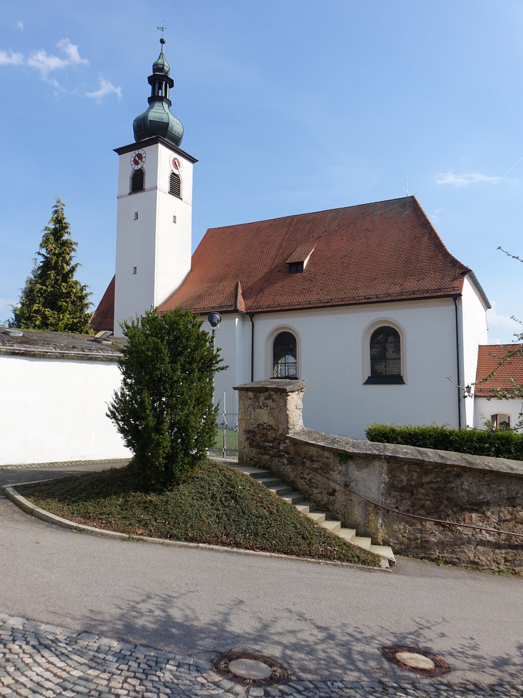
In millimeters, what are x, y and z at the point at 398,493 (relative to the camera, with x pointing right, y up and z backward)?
(2199, -2320, -8289)

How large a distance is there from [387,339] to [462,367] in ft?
9.46

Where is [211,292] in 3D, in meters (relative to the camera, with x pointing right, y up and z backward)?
(-2.22, 2.50, -22.73)

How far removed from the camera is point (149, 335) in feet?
26.6

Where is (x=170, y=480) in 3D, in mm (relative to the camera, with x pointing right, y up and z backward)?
(-1366, -1976, -7746)

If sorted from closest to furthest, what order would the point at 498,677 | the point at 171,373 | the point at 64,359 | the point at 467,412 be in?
1. the point at 498,677
2. the point at 171,373
3. the point at 64,359
4. the point at 467,412

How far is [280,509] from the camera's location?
7668mm

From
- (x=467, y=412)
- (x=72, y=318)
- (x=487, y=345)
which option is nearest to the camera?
(x=467, y=412)

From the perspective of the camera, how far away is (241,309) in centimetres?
2111

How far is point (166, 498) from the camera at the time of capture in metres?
7.46

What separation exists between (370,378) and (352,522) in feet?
35.8

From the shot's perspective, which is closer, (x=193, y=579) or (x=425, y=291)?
(x=193, y=579)

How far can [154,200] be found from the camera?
78.8ft

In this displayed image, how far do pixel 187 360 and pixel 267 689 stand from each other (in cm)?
522

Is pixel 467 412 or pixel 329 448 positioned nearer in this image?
pixel 329 448

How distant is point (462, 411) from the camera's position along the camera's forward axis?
16.9 metres

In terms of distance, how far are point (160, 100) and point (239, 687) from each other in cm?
2746

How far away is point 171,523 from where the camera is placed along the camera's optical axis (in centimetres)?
699

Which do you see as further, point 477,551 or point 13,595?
point 477,551

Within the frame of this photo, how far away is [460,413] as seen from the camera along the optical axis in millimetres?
16844

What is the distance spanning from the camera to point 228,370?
2116cm

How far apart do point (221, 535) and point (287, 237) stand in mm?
18380

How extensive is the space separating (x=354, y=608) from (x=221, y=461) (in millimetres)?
6191
